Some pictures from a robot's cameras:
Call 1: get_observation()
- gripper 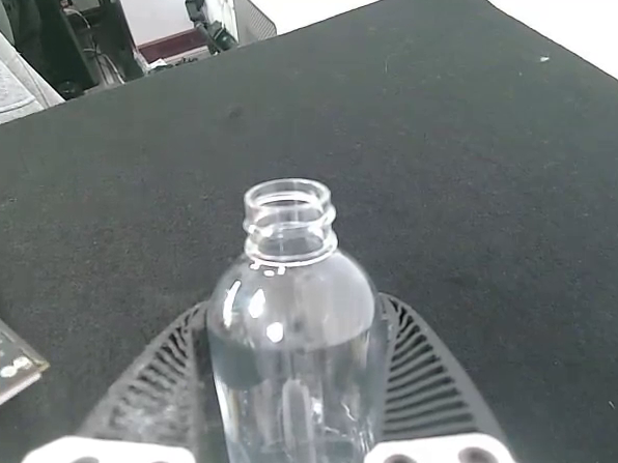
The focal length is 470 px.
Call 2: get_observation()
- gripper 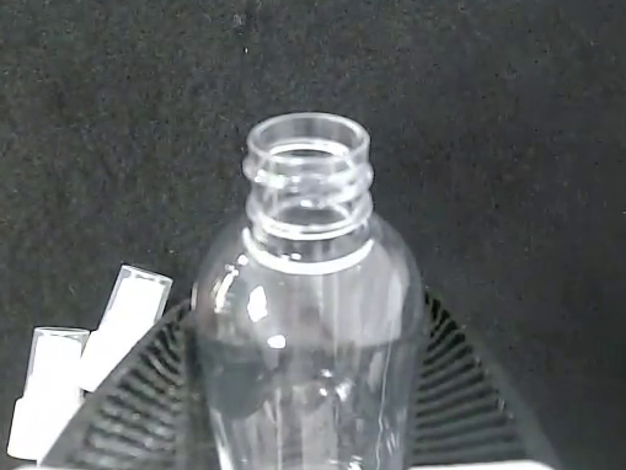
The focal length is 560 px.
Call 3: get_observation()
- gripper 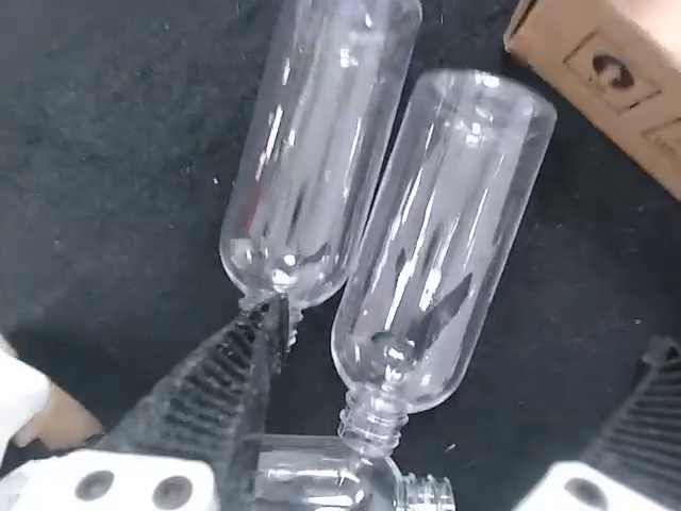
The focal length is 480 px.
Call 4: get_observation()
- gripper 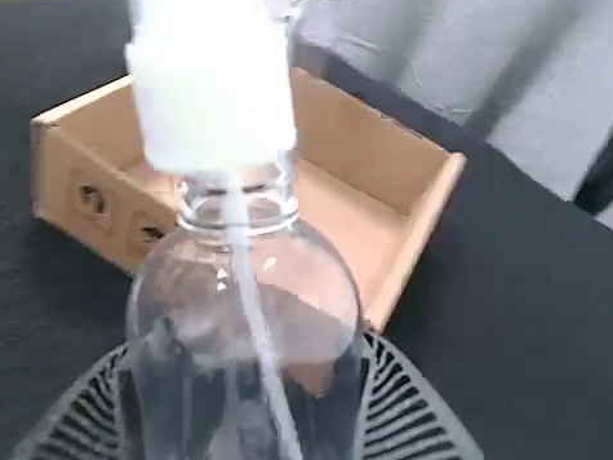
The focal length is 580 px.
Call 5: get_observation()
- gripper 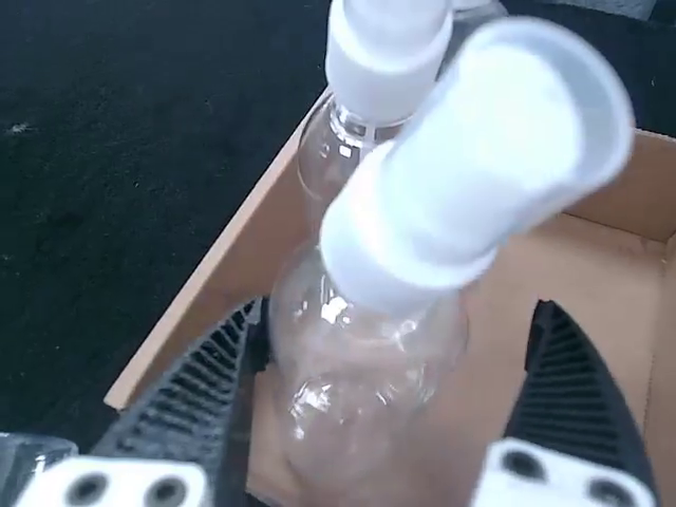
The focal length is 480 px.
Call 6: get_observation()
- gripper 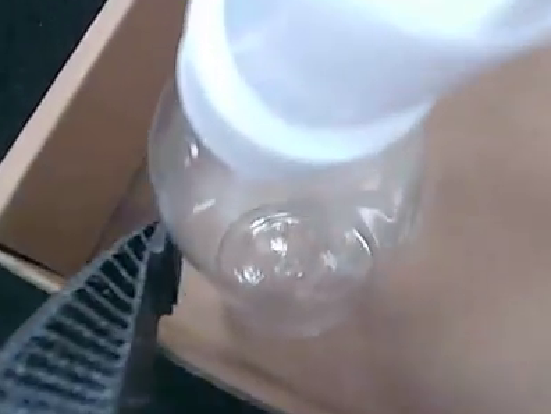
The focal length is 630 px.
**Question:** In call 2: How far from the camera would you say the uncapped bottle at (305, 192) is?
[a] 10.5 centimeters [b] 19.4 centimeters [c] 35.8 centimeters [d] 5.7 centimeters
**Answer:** a

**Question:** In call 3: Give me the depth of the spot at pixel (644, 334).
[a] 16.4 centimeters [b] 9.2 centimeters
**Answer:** a

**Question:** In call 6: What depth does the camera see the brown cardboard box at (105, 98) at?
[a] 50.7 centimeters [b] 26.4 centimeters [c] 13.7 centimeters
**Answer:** c

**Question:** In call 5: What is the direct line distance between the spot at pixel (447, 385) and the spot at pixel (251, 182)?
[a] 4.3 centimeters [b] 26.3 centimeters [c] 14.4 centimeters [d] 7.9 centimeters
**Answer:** c

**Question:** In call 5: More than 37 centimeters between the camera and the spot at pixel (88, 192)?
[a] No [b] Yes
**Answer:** a

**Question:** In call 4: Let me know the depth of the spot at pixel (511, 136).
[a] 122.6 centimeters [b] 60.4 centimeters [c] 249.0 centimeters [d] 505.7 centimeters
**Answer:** b

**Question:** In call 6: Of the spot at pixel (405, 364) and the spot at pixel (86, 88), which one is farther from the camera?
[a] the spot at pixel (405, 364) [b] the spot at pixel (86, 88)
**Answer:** a

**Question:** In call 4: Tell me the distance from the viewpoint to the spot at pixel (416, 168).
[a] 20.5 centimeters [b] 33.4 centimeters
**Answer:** b

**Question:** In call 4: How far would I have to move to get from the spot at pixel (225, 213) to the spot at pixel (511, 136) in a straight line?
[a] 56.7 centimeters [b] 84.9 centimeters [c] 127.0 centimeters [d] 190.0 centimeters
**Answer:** a

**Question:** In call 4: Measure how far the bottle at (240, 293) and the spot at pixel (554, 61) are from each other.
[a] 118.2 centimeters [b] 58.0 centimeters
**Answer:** b

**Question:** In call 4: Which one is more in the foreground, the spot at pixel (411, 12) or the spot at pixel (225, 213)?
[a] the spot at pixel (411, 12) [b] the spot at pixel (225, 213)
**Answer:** b

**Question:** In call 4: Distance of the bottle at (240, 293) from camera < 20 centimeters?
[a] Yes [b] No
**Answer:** a

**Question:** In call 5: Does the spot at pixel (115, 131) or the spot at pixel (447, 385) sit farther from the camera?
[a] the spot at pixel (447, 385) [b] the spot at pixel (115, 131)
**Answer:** b

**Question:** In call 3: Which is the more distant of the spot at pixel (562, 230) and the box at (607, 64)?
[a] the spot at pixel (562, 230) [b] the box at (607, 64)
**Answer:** a

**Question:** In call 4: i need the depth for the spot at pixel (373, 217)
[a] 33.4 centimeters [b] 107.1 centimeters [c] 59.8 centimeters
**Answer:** a

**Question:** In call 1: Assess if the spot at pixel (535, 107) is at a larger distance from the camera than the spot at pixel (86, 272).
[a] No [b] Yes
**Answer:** b

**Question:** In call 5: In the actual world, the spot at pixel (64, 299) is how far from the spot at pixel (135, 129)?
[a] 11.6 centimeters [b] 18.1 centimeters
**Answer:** a

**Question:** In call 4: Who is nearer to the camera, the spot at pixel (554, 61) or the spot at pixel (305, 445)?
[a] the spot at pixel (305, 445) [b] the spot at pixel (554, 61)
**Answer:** a

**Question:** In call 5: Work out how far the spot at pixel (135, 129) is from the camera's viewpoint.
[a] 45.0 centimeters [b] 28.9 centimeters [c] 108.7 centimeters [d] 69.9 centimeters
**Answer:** b

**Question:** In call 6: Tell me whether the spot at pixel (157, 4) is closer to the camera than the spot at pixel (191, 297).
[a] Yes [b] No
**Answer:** a

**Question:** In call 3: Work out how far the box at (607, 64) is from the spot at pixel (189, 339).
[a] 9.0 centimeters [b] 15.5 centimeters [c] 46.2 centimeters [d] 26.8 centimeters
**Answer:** b

